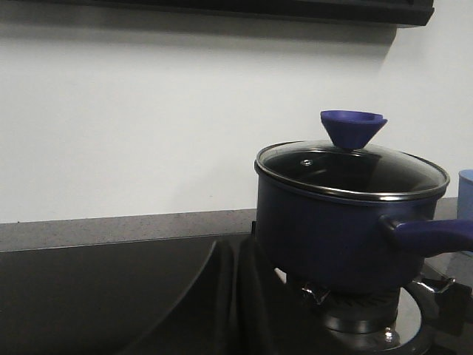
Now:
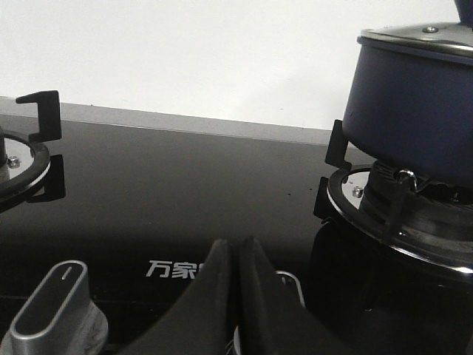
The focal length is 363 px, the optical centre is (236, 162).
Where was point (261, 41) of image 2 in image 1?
[182, 141]
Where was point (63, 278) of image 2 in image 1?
out of view
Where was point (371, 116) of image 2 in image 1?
[274, 235]
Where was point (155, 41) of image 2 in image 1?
[79, 153]
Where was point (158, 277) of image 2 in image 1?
out of view
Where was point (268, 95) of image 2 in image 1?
[196, 186]
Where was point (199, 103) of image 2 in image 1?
[130, 203]
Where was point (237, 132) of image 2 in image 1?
[170, 229]
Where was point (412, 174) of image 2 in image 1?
[313, 288]
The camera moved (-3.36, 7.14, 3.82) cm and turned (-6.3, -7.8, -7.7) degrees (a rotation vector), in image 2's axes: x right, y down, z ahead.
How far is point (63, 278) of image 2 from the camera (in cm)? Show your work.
Same point in image 1: out of view, so can't triangulate
Depth by eye ≈ 16.1 cm
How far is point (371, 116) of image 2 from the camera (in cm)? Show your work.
Same point in image 1: (274, 235)
Lens distortion: small
Corrected for the turn = (274, 235) rotated by (6.3, 7.8, 7.7) degrees = (316, 203)
Shift in y = 203 − 116 = 87 px
Pixels from centre = 203 − 162 = 41 px
Depth = (focal length × move down − pixels from centre × move ahead) / shift = (363 × 7.14 − 41 × 3.82) / 87 = (2591.82 − 156.62) / 87 = 2435.2 / 87 = 28.0 cm
